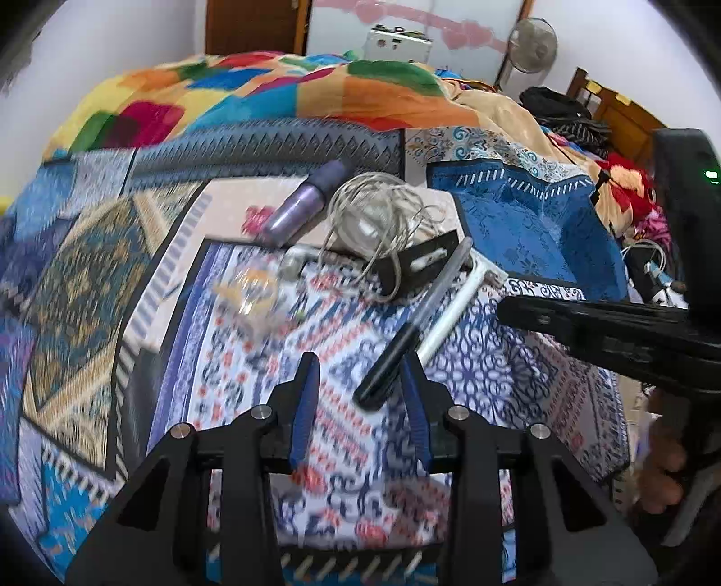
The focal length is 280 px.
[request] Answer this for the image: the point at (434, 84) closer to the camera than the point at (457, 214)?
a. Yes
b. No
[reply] b
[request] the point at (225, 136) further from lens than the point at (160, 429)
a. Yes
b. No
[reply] a
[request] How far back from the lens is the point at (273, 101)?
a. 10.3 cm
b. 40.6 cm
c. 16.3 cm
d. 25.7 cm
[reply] d
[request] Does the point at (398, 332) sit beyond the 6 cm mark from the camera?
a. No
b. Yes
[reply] b
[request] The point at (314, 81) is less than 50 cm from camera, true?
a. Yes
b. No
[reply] a
